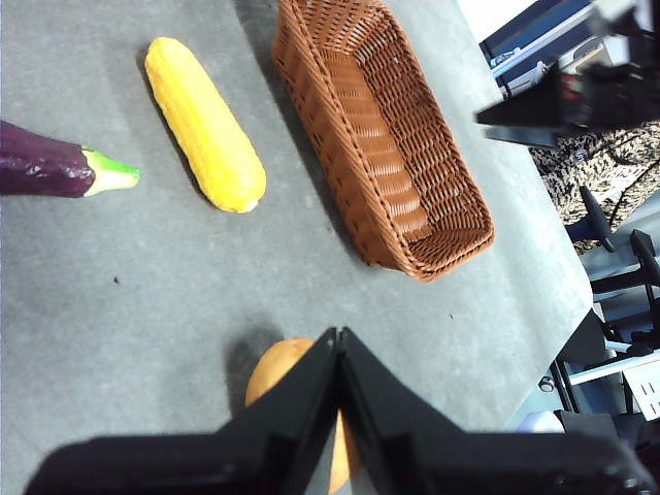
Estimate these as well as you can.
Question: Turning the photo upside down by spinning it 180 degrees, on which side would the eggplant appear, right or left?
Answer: right

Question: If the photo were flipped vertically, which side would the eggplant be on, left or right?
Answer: left

